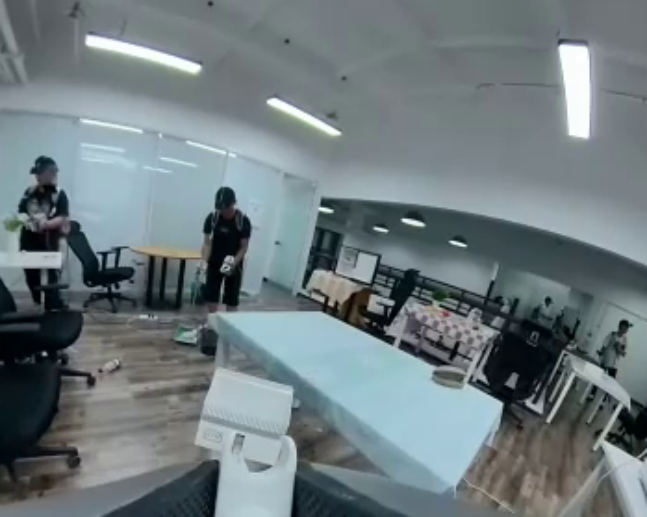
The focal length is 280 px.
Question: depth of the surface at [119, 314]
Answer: 2.57 m

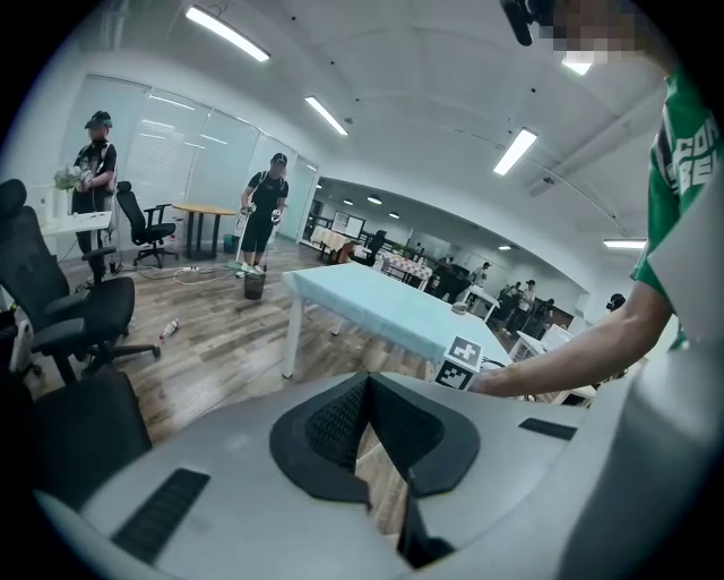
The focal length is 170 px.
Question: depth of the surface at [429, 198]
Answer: 3.48 m

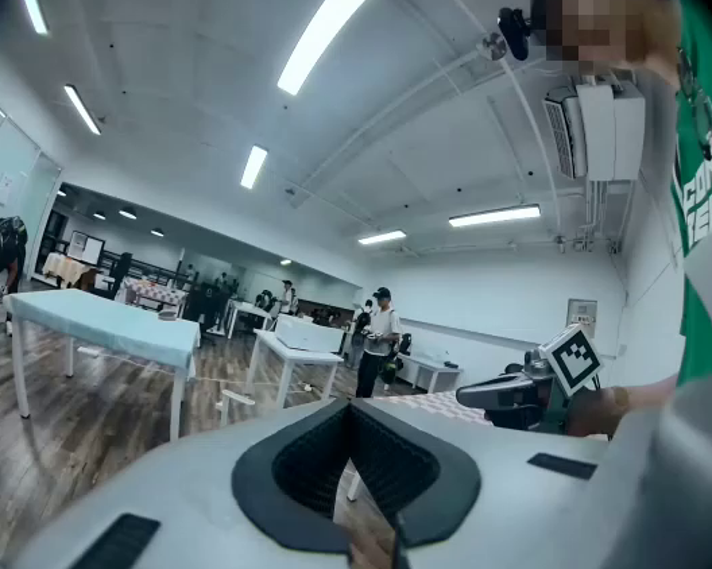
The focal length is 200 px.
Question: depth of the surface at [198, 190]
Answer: 3.35 m

